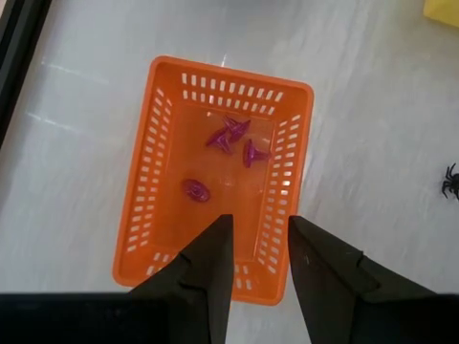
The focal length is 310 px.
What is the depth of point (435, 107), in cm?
28.1
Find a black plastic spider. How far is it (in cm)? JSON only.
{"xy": [455, 182], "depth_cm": 27.8}
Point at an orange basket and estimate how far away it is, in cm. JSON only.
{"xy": [198, 92], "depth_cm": 24.0}
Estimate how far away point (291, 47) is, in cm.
27.4
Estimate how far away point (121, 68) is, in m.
0.262
